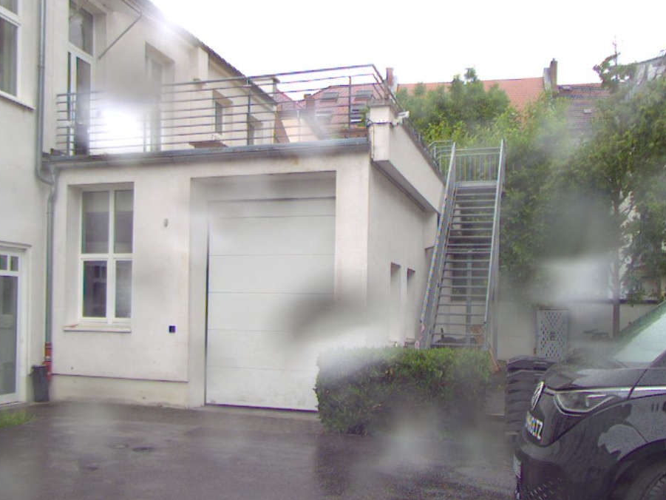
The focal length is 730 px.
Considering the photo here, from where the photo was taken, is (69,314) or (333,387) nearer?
(333,387)

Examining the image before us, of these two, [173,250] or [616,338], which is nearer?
[616,338]

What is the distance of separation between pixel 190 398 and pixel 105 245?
2.99 m

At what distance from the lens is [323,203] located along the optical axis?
1189 cm

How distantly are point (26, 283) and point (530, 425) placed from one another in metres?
9.78

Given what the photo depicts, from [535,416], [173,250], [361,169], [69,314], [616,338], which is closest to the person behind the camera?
[616,338]

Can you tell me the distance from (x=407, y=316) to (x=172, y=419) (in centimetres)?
576

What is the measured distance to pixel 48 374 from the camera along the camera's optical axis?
12.2m

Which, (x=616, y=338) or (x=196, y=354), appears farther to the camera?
(x=196, y=354)

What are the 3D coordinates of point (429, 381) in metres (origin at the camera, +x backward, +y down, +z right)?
(-8.61, 1.50, 1.13)

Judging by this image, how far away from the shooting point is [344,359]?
889cm

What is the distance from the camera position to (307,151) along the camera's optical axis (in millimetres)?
11281

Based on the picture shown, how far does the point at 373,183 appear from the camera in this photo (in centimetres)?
1164

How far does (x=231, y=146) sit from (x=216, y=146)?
60cm

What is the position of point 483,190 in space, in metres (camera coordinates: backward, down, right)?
(-18.38, -1.38, 3.63)

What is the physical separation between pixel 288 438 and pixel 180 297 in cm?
283

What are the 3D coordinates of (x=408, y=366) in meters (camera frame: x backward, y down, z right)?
(-8.63, 1.33, 0.88)

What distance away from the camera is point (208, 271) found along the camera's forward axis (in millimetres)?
12341

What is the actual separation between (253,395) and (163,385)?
59.5 inches

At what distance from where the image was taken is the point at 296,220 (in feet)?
39.3

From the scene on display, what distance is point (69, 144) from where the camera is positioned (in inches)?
497

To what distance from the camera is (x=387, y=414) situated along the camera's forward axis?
8666 mm

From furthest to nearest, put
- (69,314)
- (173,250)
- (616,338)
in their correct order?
(69,314) > (173,250) > (616,338)
